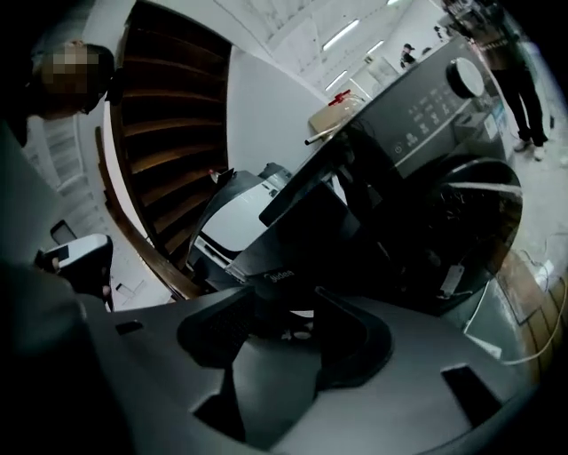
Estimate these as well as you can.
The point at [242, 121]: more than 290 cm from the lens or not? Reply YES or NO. NO
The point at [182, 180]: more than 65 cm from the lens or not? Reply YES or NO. YES
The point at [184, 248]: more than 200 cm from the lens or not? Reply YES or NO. NO
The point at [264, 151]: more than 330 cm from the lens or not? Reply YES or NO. NO
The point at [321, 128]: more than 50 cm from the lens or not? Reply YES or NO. YES
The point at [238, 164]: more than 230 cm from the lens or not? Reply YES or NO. NO
